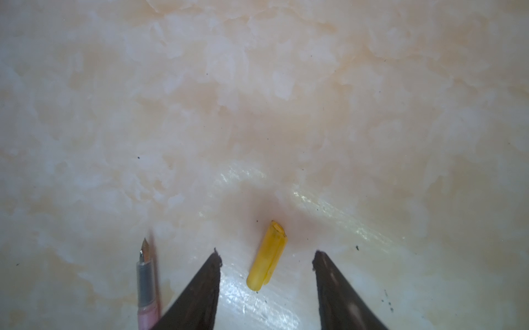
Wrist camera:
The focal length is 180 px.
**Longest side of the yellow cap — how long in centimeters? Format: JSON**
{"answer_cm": 4.7}

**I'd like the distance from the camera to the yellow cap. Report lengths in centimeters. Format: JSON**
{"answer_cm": 12.8}

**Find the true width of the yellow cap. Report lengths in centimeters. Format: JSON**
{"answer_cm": 1.6}

